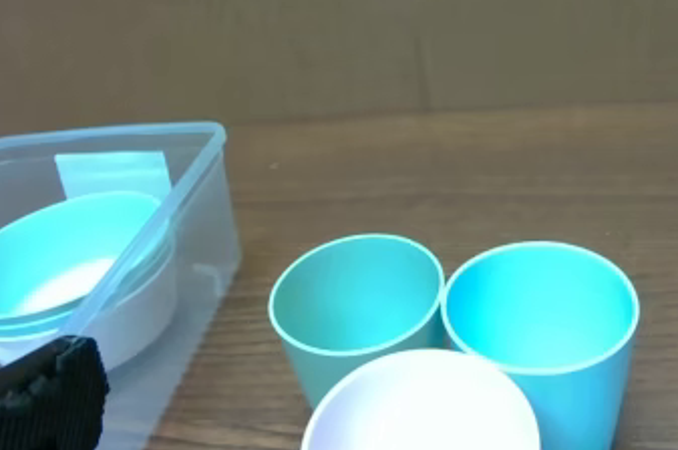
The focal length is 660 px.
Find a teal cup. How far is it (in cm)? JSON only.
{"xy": [542, 298], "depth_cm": 29.2}
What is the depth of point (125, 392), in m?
0.309
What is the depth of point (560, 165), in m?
0.518
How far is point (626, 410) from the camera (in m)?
0.304
